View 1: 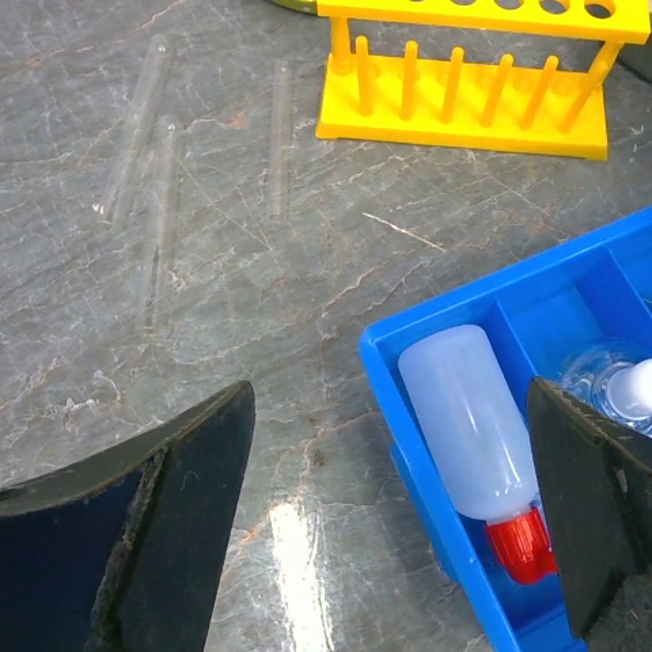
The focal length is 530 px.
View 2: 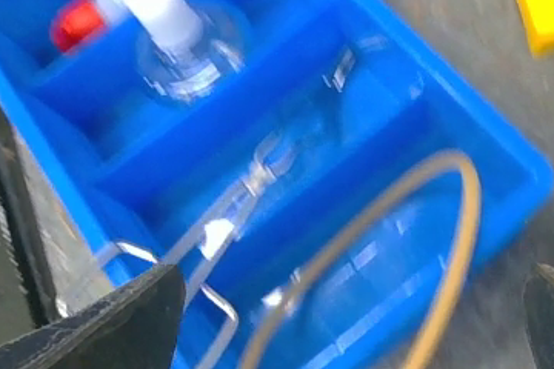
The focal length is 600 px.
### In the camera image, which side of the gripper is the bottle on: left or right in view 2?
Left

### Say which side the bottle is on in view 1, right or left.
Right

